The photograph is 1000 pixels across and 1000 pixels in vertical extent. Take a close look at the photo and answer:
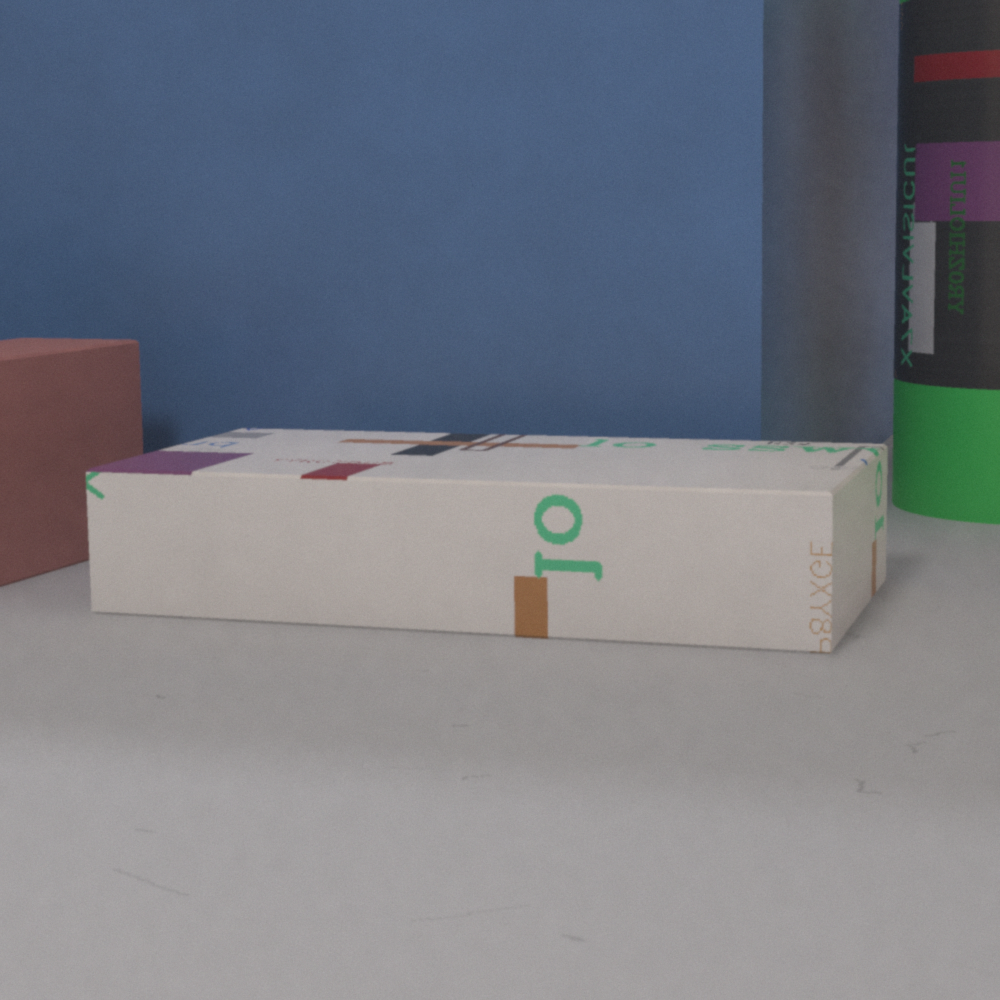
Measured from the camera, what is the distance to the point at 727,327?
22.68 inches

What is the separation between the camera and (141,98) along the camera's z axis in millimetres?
621

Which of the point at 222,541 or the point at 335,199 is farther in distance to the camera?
the point at 335,199

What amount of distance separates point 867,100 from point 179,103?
264mm

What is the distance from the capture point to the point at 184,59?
615 mm

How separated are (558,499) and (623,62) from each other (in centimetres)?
16.5

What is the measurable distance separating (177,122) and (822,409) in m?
0.224

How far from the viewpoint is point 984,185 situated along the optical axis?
608 millimetres

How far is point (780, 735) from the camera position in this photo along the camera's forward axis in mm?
385

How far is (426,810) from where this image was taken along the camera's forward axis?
0.341 meters

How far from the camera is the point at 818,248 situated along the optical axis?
659mm

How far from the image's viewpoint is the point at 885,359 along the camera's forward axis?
0.819 meters

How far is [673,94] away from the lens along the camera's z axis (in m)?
0.571

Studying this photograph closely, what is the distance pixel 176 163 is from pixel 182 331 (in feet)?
0.164

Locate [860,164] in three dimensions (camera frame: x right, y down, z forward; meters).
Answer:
(0.128, -0.119, 0.739)

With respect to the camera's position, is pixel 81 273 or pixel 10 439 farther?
pixel 81 273

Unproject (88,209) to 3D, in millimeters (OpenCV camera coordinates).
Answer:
(-125, -88, 631)

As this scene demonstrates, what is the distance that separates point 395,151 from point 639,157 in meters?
0.072

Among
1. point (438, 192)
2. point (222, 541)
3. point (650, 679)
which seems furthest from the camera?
point (438, 192)

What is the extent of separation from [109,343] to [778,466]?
203mm

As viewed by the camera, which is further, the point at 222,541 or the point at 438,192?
the point at 438,192

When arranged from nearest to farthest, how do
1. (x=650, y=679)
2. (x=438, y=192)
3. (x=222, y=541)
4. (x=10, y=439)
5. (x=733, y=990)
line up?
(x=733, y=990), (x=650, y=679), (x=222, y=541), (x=10, y=439), (x=438, y=192)

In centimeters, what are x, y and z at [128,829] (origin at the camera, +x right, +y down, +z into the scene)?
(-5.9, 5.3, 33.3)
